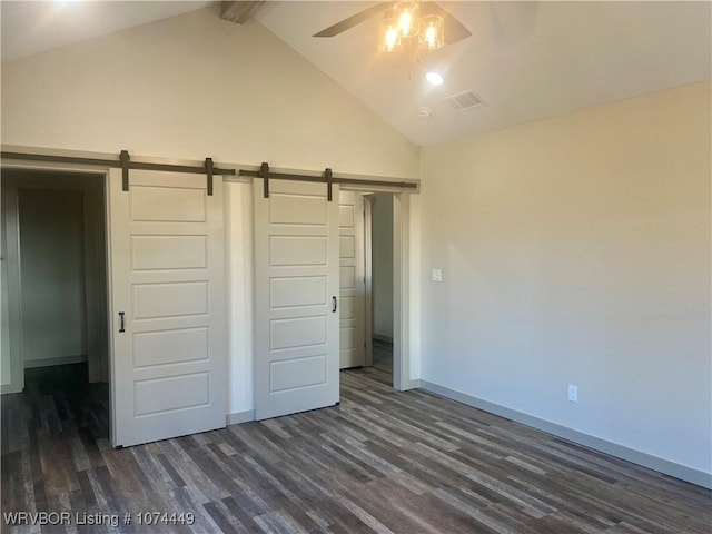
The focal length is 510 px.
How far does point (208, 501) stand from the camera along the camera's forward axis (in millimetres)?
3123

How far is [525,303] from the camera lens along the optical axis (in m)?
4.39

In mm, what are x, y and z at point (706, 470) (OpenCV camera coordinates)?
(2266, 1311, 3262)

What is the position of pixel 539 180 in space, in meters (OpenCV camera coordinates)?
(1.54, -0.73, 4.25)

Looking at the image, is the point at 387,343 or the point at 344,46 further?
the point at 387,343

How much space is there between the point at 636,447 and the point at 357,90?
3816 millimetres

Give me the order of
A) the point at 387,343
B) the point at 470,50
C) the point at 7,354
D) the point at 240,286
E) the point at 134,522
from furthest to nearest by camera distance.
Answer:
the point at 387,343, the point at 7,354, the point at 240,286, the point at 470,50, the point at 134,522

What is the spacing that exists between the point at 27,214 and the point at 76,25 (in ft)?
13.6

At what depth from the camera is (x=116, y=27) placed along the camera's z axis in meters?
3.76

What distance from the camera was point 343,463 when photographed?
367 centimetres

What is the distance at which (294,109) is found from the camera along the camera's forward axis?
15.3 ft

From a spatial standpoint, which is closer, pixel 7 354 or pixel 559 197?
pixel 559 197

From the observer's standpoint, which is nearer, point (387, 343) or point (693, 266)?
point (693, 266)

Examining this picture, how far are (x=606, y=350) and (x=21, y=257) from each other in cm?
694

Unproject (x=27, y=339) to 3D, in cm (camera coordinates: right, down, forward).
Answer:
(-434, 96, 667)

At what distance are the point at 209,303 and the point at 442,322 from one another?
93.0 inches

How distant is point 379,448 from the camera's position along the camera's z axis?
3.93 m

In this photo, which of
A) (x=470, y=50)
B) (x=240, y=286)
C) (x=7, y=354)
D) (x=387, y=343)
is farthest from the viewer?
(x=387, y=343)

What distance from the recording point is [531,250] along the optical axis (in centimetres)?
432

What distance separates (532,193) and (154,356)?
11.2ft

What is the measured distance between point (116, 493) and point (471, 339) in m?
3.24

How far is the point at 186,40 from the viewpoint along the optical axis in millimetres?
4125

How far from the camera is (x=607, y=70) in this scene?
343 centimetres
